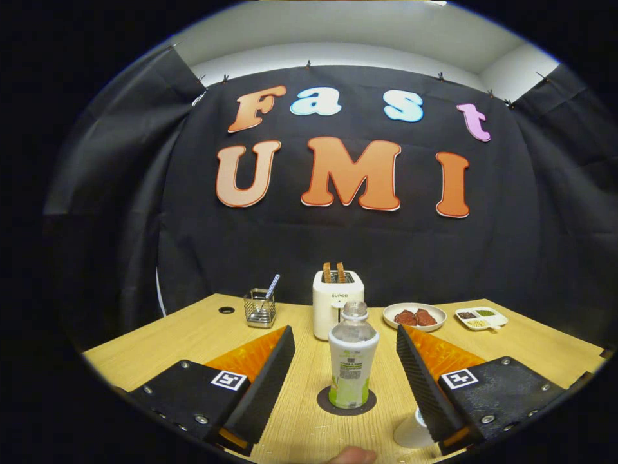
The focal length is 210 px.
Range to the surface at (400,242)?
approximately 67 cm
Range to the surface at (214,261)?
approximately 81 cm
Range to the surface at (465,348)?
approximately 30 cm
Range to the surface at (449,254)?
approximately 66 cm
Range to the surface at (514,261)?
approximately 60 cm
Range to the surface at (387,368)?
approximately 29 cm
